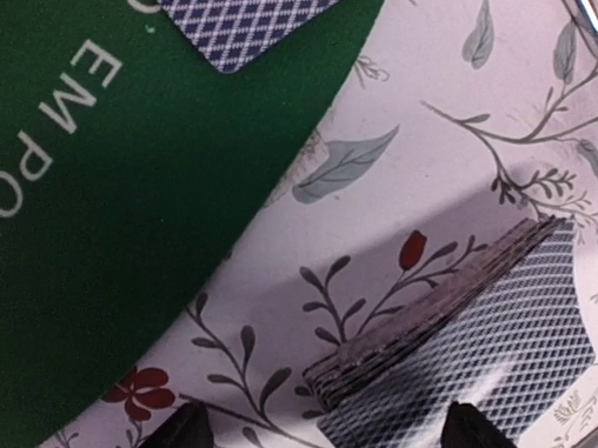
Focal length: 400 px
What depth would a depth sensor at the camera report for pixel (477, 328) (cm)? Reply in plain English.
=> Looks like 9.5 centimeters.
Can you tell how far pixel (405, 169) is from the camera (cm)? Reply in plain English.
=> 10.2 centimeters.
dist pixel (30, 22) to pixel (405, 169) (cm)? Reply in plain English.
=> Close to 9.7 centimeters.
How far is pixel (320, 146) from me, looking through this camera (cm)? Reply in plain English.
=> Pixel (320, 146) sits about 9.3 centimeters away.
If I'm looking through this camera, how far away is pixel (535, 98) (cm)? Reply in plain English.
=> Somewhere near 11.2 centimeters.
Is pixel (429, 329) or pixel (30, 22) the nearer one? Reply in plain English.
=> Should be pixel (30, 22).
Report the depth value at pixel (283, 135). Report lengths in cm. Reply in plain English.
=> It's about 8.7 centimeters away.
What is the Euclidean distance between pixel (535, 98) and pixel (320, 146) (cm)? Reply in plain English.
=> Somewhere around 7.8 centimeters.
